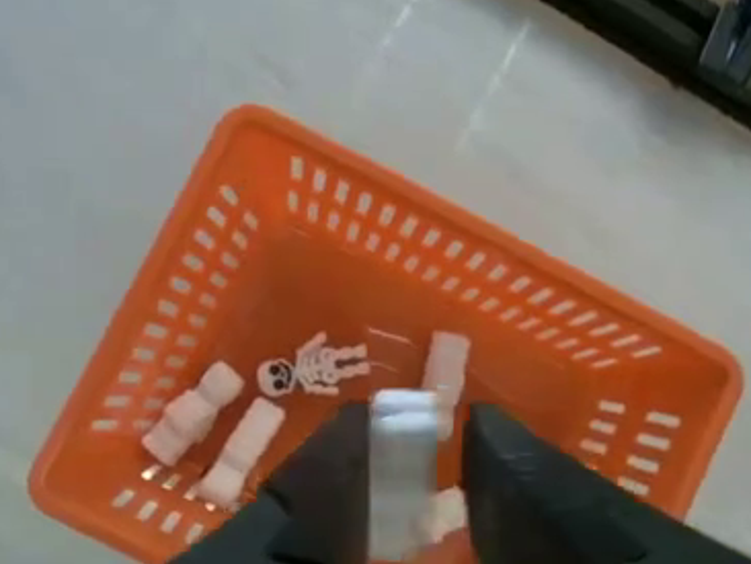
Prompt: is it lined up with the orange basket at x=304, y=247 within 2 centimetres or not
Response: no

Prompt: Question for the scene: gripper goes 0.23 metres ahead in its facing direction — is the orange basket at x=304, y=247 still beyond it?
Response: no

